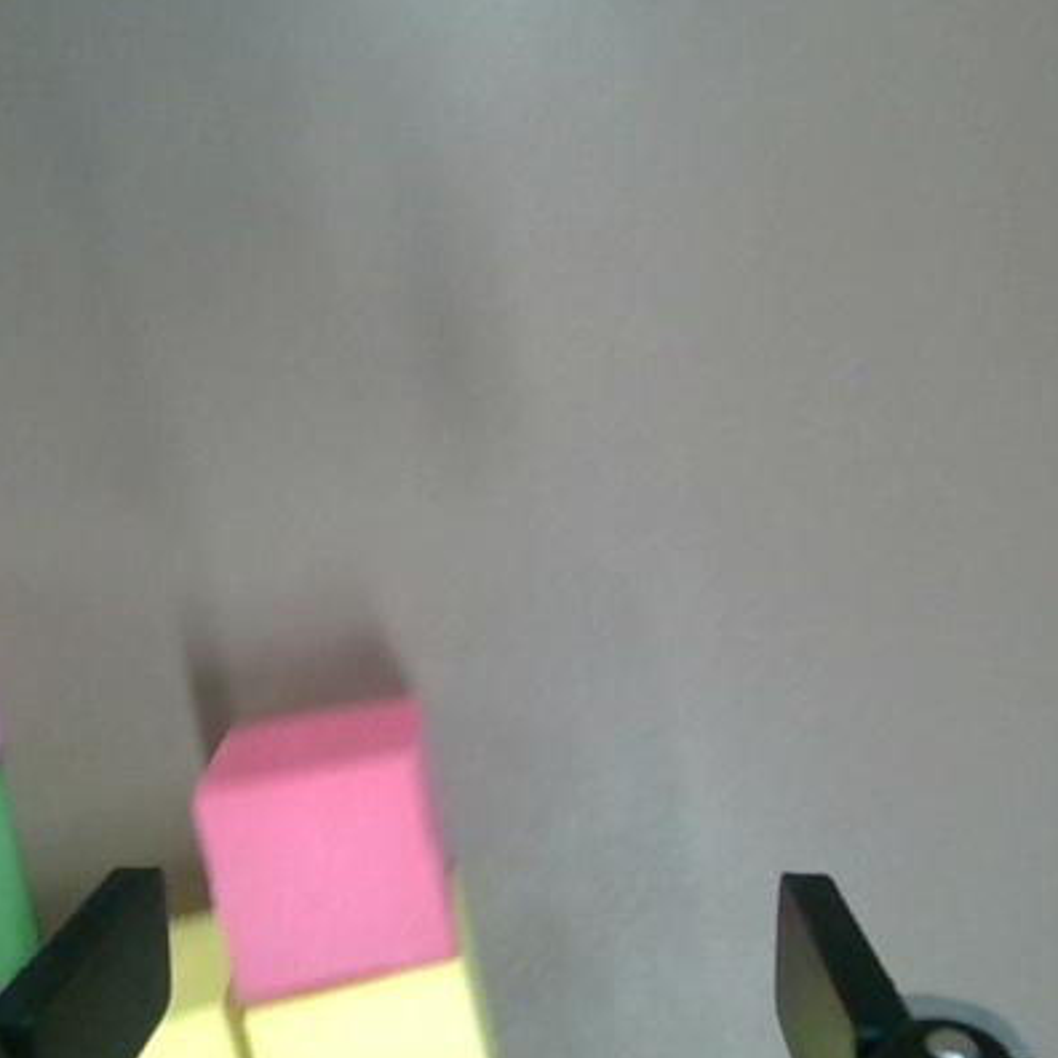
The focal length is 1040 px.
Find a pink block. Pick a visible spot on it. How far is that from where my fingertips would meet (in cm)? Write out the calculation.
Where the fingertips would meet: at (472, 932), depth ~ 16.4 cm
Pink block: at (319, 834), depth ~ 26.7 cm
Forward = object depth - fingertip depth = 26.7 - 16.4 = 10.3 cm
Right of the fingertips ~ -4.6 cm
Down from the fingertips ~ 1.4 cm
Distance = sqrt(forward**2 + right**2 + down**2) = sqrt(10.3**2 + (-4.6)**2 + 1.4**2) = 11.4 cm
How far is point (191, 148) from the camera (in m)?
0.30
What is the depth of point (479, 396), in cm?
31.9
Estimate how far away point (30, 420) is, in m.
0.31
